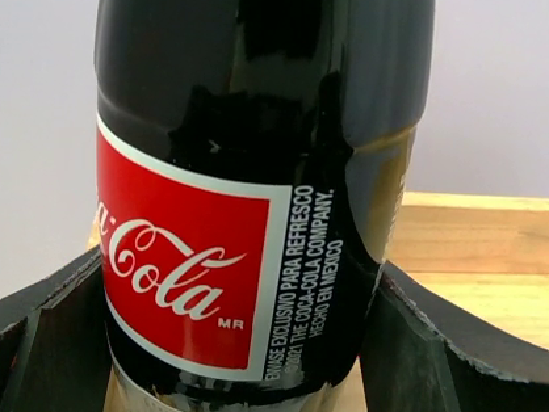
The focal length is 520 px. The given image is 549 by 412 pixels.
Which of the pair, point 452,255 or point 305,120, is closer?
point 305,120

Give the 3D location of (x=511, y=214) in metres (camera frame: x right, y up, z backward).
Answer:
(0.140, -0.005, -0.305)

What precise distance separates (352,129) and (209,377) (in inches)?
2.23

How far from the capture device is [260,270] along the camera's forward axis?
9.0 centimetres

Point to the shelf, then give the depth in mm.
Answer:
[540,269], 335 mm

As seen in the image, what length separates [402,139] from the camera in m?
0.09

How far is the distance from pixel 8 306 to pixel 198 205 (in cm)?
4.2

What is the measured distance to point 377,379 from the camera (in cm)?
11.6

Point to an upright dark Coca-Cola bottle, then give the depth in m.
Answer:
(258,138), 0.079 m

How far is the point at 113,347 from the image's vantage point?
0.12m

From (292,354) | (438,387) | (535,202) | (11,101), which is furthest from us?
(11,101)

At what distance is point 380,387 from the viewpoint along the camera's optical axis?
0.377 ft

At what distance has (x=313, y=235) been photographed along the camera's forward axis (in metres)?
0.09

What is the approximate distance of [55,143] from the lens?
365mm

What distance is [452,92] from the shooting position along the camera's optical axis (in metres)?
0.38

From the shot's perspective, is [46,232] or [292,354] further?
[46,232]

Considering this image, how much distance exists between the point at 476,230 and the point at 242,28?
0.888 feet

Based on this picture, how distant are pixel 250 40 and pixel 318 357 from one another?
0.07 metres

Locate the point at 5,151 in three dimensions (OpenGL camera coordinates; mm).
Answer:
(-194, 39, -364)
